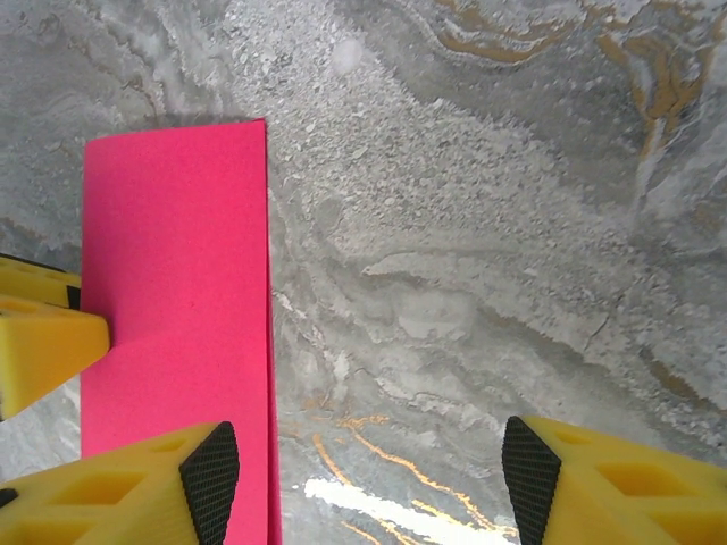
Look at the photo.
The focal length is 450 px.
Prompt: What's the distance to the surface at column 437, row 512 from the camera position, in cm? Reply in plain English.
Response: The surface at column 437, row 512 is at a depth of 13.3 centimetres.

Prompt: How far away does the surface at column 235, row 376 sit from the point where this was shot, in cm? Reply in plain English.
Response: Relative to the camera, the surface at column 235, row 376 sits at a depth of 16.6 centimetres.

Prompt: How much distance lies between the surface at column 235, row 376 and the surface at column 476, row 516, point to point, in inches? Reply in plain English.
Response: A string stretched from the surface at column 235, row 376 to the surface at column 476, row 516 would measure 3.7 inches.

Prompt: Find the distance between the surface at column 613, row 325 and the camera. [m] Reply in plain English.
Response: The range from the camera to the surface at column 613, row 325 is 0.113 metres.

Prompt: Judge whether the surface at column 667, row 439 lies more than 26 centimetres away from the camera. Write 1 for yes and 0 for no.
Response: 0

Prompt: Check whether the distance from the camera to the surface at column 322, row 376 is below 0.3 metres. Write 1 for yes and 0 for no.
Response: 1

